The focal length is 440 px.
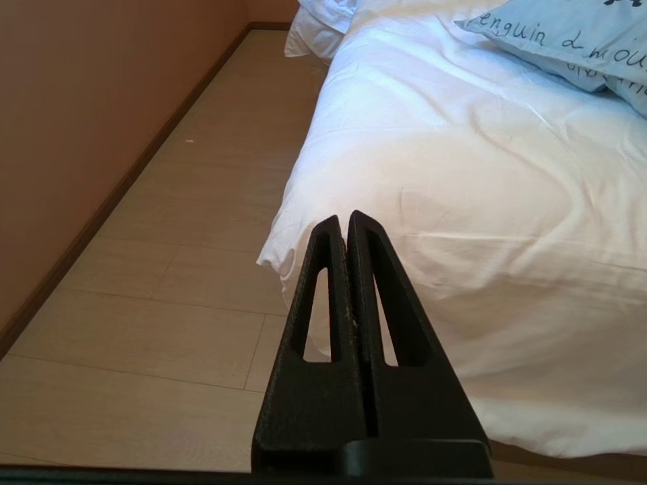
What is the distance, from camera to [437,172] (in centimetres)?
47.4

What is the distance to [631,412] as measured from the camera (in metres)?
0.515

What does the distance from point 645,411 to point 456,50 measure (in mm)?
553

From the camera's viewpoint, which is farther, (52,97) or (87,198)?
(87,198)

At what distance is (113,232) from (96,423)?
0.588 metres

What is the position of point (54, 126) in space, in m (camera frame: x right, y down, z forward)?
(-0.683, -0.295, 1.085)

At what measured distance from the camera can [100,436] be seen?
83.4 centimetres

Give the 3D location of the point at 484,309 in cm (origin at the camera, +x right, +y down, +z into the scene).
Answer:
(16.7, 7.0, 46.6)

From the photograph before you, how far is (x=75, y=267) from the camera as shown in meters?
1.160

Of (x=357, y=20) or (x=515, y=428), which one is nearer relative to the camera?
(x=515, y=428)

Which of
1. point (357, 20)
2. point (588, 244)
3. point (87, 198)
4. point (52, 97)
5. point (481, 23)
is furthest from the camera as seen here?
point (87, 198)

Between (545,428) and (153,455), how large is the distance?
2.214ft

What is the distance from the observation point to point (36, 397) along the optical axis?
892mm

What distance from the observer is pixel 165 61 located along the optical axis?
160.6 centimetres

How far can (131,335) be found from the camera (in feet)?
3.293

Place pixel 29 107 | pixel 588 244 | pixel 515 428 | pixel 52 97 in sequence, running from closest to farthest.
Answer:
pixel 588 244 < pixel 515 428 < pixel 29 107 < pixel 52 97

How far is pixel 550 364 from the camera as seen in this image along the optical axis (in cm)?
49.5

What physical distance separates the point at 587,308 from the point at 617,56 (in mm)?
308

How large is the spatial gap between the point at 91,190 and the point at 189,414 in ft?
2.434

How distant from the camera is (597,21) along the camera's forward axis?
55.0 cm

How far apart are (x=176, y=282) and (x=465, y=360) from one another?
0.814 metres

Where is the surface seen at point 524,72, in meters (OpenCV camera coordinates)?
(0.286, -0.243, 0.641)

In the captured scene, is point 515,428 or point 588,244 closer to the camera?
point 588,244
